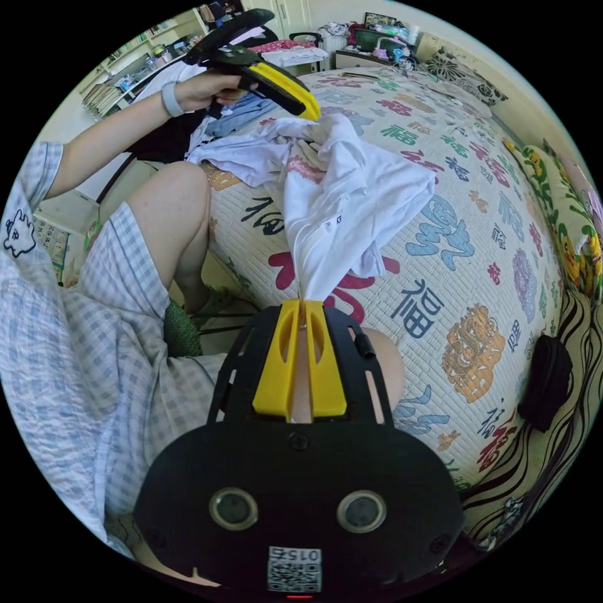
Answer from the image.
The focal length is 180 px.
Q: Give the 3D distance separating point (199, 185) and point (391, 262).
A: 0.38m
Q: Compute the depth of point (402, 285) in camera coordinates.
A: 0.25m
Q: Depth to point (391, 262), please.
A: 0.26m
